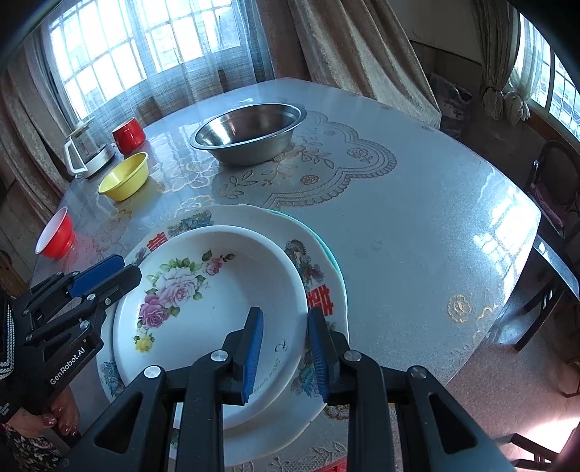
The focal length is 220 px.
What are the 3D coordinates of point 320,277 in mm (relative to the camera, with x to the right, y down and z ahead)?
(22, 15, 135)

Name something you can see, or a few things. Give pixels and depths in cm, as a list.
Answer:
- larger patterned plate [319, 268]: 13.9 cm

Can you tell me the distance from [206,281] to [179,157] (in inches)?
12.01

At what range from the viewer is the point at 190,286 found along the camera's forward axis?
16.5cm

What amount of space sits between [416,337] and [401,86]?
129.2 centimetres

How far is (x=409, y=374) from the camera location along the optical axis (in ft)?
0.20

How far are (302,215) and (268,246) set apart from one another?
8.4 centimetres

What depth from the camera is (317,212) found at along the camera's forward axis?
8.61 inches

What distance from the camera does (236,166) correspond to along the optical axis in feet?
0.96

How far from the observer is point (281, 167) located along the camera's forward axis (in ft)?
0.91

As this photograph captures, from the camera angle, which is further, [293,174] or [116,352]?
[293,174]

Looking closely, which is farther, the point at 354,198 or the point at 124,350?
the point at 354,198

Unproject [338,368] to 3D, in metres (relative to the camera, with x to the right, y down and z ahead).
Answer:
(0.019, 0.042, 0.071)

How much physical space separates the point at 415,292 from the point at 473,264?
0.08 meters

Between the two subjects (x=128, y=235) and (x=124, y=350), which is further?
(x=128, y=235)

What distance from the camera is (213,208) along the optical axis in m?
0.18

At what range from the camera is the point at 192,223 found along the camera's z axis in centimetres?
17.8

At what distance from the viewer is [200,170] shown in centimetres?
30.6
